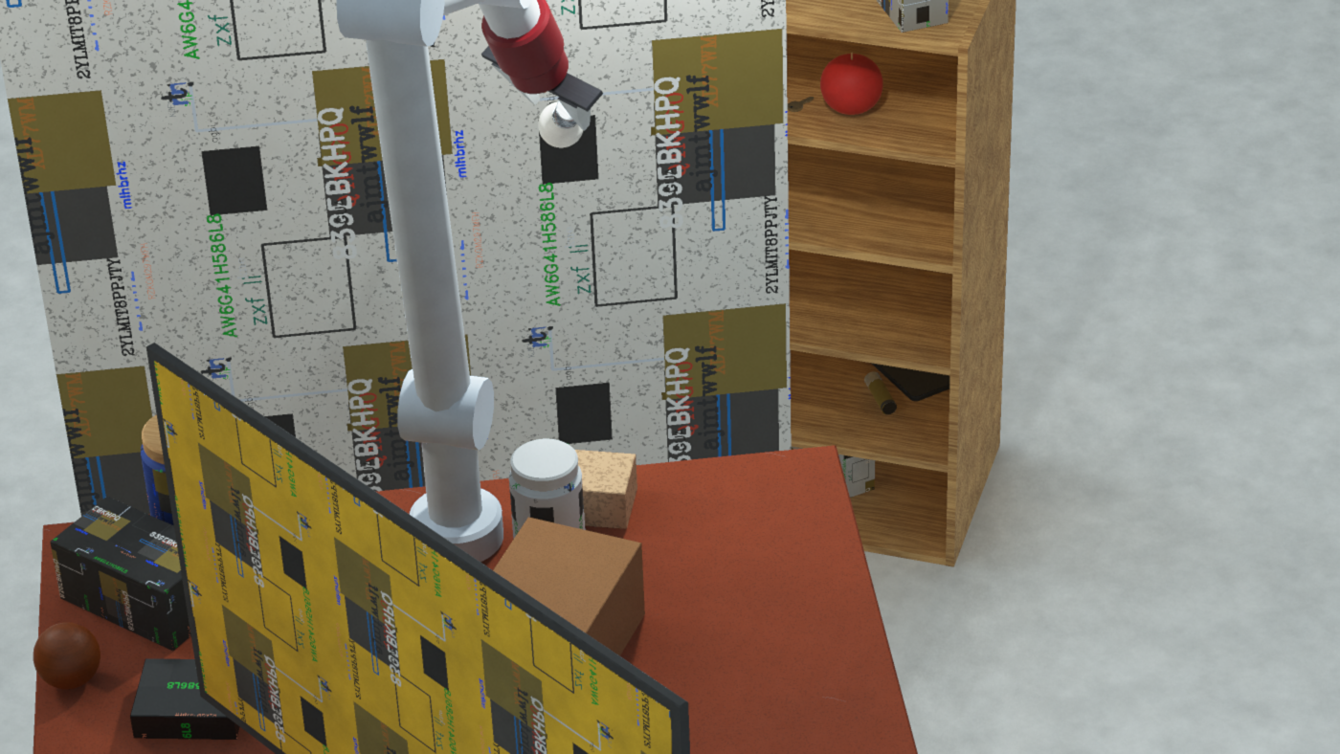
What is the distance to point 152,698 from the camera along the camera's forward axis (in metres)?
2.791

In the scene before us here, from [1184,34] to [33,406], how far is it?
6.450ft

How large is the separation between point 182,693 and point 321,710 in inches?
10.57

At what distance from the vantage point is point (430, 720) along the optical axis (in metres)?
2.440

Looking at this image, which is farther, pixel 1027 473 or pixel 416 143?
pixel 1027 473

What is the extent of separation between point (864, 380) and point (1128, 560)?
41.9cm

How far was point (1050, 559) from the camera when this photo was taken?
436.9cm

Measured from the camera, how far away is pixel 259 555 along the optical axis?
8.283 ft

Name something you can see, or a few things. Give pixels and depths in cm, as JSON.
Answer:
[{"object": "ball", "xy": [66, 655], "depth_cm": 280.7}]

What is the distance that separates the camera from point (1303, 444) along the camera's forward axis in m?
4.546

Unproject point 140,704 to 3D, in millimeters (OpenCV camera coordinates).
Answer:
(-443, 274, 2786)

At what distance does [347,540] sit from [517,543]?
0.457m

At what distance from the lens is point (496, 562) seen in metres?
2.961

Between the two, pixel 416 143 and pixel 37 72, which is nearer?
pixel 416 143

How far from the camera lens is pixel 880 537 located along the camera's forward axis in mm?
4398

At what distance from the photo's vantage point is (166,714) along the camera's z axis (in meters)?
2.775

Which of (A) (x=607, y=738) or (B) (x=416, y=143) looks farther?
(B) (x=416, y=143)

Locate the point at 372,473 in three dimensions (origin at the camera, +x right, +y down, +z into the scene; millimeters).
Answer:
(-312, 101, 3491)
